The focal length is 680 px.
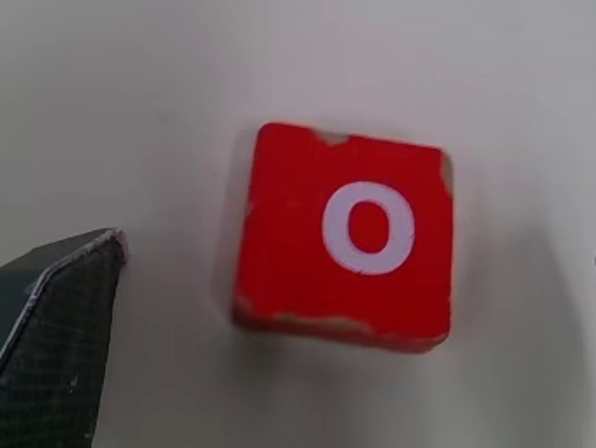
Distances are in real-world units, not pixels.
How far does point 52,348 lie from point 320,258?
0.041 meters

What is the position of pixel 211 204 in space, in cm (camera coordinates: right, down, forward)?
(-1.4, -0.3, 10.9)

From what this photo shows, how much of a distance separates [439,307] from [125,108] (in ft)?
0.195

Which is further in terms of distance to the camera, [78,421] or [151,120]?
[151,120]

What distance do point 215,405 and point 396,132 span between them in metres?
0.055

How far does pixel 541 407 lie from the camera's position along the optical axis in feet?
0.356

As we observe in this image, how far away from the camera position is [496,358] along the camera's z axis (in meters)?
0.109

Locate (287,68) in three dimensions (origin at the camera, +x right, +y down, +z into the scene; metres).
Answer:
(-0.002, -0.028, 0.121)

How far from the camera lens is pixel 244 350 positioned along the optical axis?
102mm

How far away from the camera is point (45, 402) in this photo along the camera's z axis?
70 mm

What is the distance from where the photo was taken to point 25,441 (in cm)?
6.4

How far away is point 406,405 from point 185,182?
0.159 feet

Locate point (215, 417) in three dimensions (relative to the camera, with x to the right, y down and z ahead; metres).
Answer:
(-0.012, 0.028, 0.097)

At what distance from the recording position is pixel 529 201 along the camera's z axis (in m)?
0.119

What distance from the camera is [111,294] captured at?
0.096 m

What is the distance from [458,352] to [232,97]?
0.056m

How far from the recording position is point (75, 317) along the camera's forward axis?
0.259 feet

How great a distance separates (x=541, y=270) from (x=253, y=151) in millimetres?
51

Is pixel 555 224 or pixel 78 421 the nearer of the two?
pixel 78 421

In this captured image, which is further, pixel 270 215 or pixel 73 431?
pixel 270 215

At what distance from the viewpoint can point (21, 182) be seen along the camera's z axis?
0.342 feet
